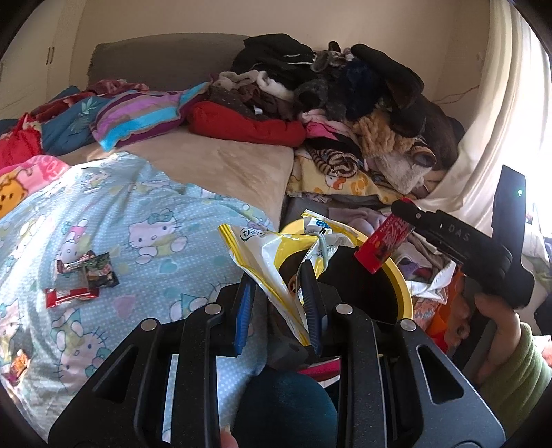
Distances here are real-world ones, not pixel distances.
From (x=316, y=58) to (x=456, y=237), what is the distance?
1073 mm

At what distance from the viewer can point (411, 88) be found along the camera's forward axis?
0.585 metres

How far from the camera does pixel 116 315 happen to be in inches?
7.45

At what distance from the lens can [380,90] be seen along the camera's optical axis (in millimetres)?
729

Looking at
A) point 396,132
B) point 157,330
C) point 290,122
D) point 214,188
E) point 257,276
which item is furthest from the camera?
point 290,122

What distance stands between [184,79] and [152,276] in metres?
1.510

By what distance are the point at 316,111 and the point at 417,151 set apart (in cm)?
48.1

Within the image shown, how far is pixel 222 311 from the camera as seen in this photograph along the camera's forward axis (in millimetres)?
74

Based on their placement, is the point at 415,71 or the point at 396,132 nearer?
the point at 396,132

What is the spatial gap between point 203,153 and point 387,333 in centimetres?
70.4

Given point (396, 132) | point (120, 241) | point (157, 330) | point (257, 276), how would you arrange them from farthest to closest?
point (396, 132)
point (120, 241)
point (257, 276)
point (157, 330)

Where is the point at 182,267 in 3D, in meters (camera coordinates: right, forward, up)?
(-0.137, 0.284, -0.071)

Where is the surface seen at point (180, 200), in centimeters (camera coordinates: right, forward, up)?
(-18.7, 38.9, 3.7)

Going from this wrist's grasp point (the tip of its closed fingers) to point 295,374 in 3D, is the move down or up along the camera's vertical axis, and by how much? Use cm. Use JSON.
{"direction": "down", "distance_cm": 16.0}

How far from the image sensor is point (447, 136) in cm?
72.8

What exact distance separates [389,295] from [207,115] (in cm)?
84.5

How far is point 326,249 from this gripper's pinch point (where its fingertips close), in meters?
0.038

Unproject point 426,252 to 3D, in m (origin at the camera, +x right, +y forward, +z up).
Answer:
(0.578, 0.656, -0.128)

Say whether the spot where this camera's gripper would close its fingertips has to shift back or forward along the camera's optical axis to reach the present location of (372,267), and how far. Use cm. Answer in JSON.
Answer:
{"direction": "forward", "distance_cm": 8.4}

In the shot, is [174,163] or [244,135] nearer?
[174,163]

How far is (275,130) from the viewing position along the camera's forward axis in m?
0.850

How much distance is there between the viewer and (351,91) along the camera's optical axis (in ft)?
2.478

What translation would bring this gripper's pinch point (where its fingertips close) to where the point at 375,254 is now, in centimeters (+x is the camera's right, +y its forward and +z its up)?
(11.0, 8.3, -0.4)

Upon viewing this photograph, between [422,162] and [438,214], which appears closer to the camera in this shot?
[438,214]

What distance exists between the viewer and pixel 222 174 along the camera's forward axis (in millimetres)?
554

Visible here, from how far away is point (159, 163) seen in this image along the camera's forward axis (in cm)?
53.3

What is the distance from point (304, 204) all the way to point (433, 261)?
1.989ft
